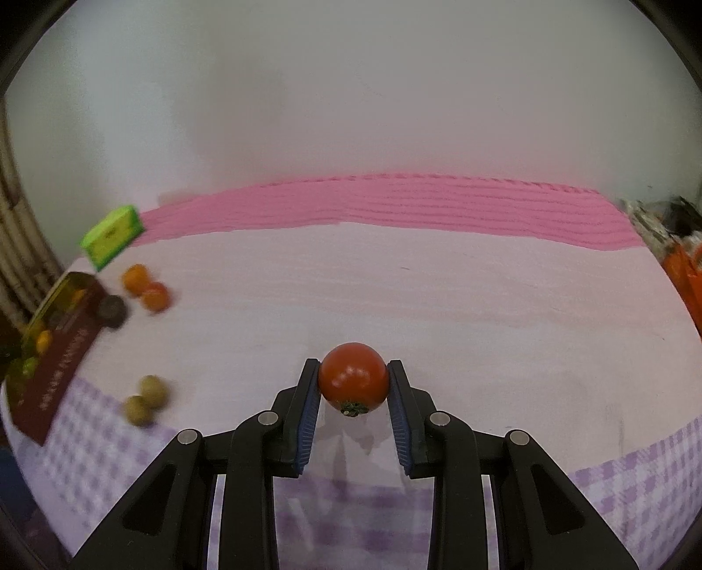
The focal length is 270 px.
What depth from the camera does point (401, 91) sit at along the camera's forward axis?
294mm

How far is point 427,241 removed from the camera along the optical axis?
260 mm

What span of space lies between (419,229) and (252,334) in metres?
0.20

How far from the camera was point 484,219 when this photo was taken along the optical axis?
0.928ft

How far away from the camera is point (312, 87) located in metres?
0.30

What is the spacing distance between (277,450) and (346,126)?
0.41m

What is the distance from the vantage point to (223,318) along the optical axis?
0.712 feet

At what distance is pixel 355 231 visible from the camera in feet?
0.93

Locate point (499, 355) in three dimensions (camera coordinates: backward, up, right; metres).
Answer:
(-0.165, -0.040, 0.101)

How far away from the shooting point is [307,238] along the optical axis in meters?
0.29

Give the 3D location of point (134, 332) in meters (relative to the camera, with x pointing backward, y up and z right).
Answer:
(-0.216, -0.037, -0.230)

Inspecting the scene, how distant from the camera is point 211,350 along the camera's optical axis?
19.3cm

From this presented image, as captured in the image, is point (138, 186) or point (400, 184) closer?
point (400, 184)

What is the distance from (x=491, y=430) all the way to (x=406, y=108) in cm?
39.2

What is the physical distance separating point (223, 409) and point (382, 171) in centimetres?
38.4

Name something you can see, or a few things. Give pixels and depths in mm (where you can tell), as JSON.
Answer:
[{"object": "tray", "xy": [66, 285]}, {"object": "red tomato", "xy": [353, 377], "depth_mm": 100}]

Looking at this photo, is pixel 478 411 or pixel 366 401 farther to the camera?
pixel 478 411

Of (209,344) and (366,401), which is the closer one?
(366,401)
